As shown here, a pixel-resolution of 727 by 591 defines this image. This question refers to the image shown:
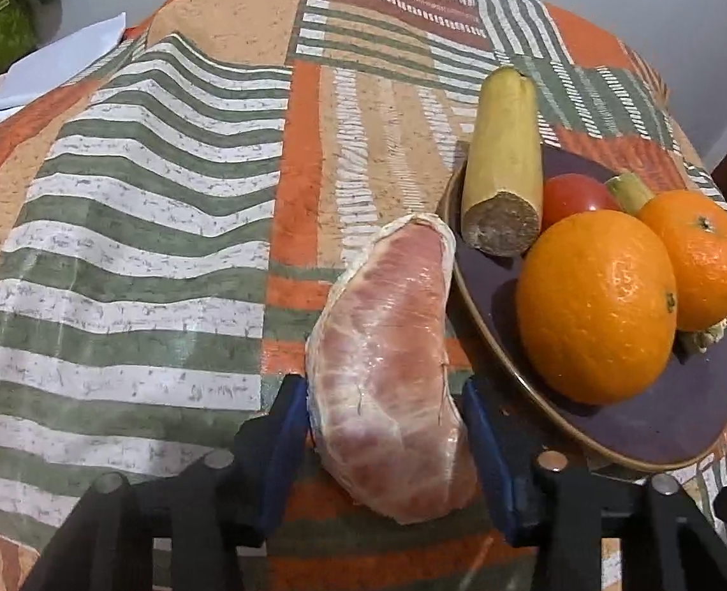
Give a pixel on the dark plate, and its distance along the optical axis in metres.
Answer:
(662, 424), 0.128 metres

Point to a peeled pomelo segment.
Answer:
(388, 385)

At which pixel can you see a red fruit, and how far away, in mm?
[576,197], 142 mm

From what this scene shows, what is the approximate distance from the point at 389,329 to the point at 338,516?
0.060 meters

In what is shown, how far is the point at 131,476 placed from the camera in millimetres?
98

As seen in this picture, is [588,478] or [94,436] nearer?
[588,478]

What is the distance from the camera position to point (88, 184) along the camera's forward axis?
0.410 ft

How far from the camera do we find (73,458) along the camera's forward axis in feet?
0.308

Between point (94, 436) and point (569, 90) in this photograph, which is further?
point (569, 90)

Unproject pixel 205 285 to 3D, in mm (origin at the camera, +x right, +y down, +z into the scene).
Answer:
(-56, -3, 132)

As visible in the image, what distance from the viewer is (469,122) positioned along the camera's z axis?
0.252m

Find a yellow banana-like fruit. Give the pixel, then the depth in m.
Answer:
(502,162), 0.143 m

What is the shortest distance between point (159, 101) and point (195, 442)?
16.1 centimetres

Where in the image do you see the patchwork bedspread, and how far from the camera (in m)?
(132, 258), 0.131 m

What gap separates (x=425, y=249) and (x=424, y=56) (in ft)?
0.833

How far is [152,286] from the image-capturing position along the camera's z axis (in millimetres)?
128

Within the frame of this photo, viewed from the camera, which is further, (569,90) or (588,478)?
(569,90)

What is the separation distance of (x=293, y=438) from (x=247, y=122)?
16.9 cm

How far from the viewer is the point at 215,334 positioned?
0.124m

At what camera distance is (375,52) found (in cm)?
27.1

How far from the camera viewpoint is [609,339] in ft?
0.308

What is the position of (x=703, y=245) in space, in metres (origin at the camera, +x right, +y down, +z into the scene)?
(0.133, -0.019, 0.110)
